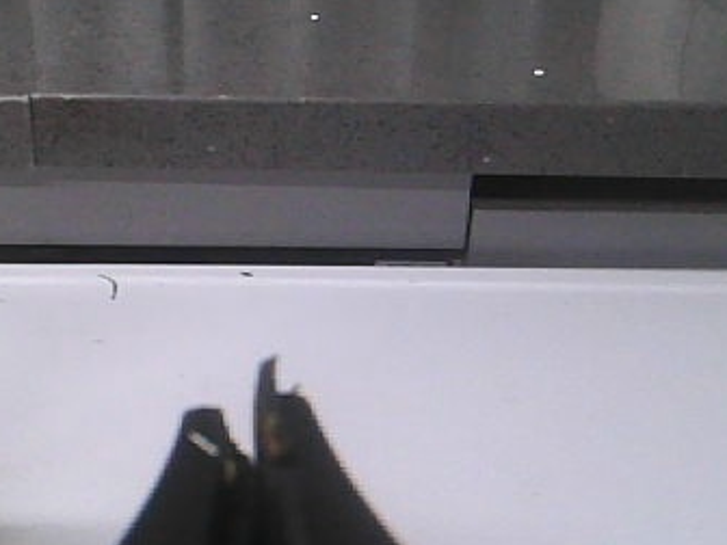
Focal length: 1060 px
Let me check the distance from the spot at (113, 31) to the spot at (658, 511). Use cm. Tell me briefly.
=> Best guess: 39.8 cm.
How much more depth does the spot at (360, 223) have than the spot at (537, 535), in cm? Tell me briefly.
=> The spot at (360, 223) is farther by 17.3 cm.
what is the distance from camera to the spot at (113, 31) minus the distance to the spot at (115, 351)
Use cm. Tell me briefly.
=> The spot at (113, 31) is 13.5 cm farther back.
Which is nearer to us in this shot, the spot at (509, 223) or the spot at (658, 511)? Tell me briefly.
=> I'd say the spot at (658, 511).
